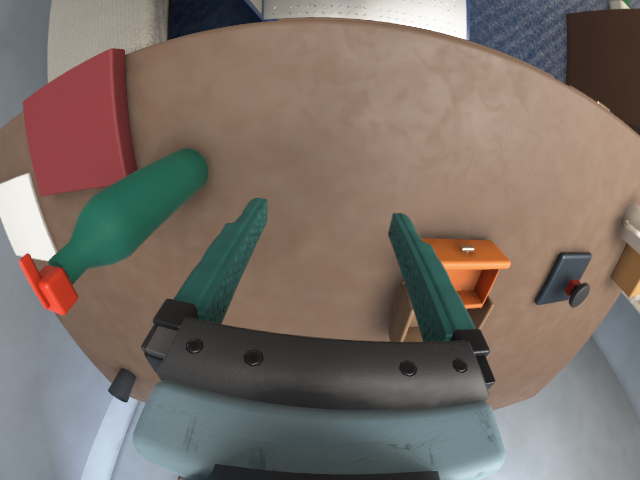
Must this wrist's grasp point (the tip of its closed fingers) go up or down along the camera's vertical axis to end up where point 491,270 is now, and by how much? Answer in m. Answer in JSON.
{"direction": "down", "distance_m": 0.055}

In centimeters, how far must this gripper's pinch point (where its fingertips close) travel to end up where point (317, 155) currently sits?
12.1

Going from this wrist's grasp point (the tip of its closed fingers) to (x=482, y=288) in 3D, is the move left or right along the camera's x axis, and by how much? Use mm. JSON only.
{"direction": "right", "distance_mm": 216}

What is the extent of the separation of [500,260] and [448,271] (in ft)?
0.24

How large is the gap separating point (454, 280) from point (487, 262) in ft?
0.22

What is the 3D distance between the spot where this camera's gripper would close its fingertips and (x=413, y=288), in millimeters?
76

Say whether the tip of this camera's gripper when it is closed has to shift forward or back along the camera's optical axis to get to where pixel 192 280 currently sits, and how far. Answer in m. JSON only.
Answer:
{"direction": "back", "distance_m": 0.079}

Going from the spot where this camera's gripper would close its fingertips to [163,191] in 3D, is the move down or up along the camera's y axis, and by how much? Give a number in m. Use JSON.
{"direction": "up", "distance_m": 0.024}

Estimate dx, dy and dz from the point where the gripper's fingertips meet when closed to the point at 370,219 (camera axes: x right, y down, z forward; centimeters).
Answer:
(5.3, -0.9, 13.3)

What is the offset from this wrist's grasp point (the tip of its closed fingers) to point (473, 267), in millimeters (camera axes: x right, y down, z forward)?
(168, 46, 91)

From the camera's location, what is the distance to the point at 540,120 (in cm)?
22.0

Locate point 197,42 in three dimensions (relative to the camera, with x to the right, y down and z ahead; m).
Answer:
(-0.128, -0.206, 0.195)

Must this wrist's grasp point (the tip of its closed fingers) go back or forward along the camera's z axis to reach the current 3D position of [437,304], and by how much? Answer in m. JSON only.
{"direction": "back", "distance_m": 0.076}

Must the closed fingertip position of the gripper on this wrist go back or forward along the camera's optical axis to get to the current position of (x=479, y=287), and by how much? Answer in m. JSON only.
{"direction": "forward", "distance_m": 0.143}

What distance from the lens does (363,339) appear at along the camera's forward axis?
415mm

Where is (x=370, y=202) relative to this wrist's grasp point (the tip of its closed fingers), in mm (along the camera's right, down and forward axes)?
(51, -27, 122)

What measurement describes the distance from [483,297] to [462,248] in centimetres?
9.3

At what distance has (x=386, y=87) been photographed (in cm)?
22.3

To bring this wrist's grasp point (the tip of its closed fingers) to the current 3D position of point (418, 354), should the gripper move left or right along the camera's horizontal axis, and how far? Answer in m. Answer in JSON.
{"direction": "right", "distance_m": 0.019}

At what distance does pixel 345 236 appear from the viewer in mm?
313
